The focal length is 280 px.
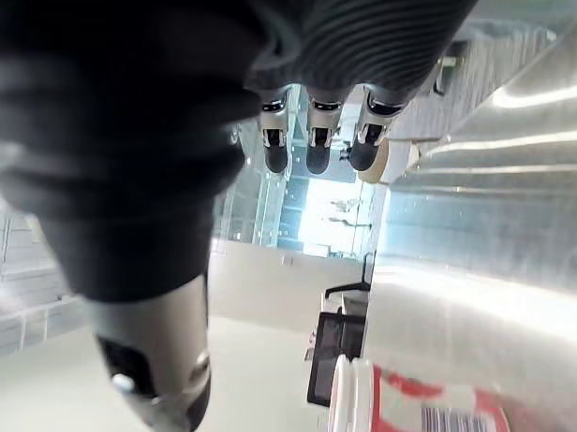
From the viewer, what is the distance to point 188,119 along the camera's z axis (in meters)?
0.05

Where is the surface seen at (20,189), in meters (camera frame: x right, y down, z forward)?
(-0.047, -0.005, 0.048)

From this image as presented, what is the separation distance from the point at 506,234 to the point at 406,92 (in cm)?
14.4

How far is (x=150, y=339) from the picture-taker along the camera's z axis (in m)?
0.07

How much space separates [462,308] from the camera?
0.23 metres

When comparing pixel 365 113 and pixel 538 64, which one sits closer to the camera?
pixel 365 113

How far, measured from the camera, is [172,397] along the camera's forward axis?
0.07 m

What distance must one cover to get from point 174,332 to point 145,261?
0.02 meters

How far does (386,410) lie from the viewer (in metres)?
0.14

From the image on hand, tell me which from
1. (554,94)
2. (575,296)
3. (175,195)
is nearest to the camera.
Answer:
(175,195)

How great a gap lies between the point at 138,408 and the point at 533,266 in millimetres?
201

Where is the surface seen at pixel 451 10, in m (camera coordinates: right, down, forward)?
(0.039, -0.050, 0.071)

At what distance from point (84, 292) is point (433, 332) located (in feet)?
1.00

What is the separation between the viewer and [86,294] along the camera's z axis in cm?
6.0

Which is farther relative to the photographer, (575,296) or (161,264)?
(575,296)

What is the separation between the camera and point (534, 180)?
0.18 metres

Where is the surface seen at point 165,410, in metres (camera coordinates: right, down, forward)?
(-0.034, 0.053, 0.075)

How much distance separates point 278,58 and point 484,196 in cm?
22.7

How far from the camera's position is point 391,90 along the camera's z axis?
10.7 cm

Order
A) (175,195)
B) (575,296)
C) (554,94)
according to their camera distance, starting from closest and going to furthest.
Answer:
(175,195), (575,296), (554,94)

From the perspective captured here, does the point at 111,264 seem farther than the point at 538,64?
No

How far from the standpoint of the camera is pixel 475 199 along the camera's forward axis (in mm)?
244

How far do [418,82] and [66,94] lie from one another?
0.10m
